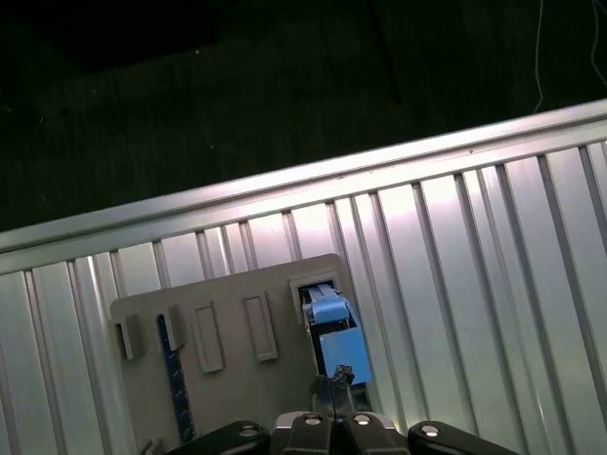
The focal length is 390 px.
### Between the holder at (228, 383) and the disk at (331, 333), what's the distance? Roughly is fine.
18 cm.

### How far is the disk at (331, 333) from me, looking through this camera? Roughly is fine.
19 cm.

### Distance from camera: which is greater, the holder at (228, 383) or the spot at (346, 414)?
The holder at (228, 383).

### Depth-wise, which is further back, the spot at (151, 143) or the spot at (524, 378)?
The spot at (151, 143).

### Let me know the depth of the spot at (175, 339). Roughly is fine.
31 cm.

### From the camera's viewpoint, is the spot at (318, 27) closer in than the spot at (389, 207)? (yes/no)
No.

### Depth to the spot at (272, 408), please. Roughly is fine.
33 cm.

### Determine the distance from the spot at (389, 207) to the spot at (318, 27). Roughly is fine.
103 cm.

